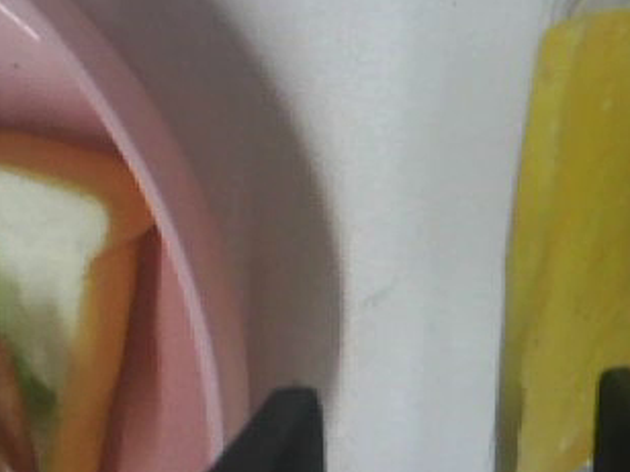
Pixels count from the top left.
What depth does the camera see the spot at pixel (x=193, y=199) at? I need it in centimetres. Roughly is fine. approximately 18 cm
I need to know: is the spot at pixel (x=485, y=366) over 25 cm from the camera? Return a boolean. false
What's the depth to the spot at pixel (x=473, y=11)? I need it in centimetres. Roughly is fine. approximately 18 cm
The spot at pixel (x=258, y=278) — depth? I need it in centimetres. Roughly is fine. approximately 21 cm
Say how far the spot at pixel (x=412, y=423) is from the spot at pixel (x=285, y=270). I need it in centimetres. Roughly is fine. approximately 4 cm
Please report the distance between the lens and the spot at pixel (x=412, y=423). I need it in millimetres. approximately 209 mm
